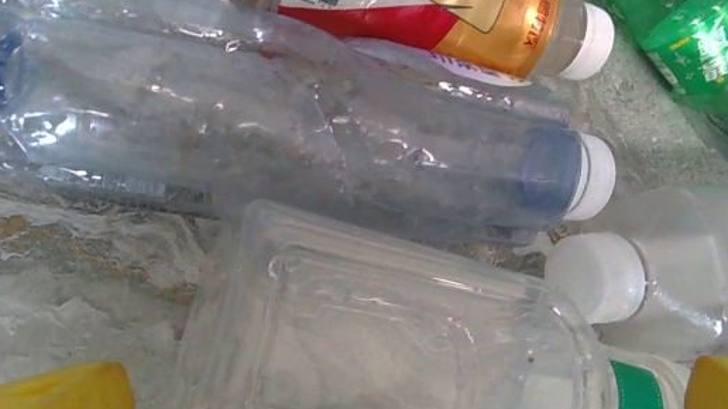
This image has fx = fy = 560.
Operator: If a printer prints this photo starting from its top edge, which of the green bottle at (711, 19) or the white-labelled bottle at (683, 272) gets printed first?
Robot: The green bottle
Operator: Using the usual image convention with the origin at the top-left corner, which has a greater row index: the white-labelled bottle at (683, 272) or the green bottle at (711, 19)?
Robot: The white-labelled bottle
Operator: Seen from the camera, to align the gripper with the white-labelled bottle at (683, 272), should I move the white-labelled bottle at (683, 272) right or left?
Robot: Left
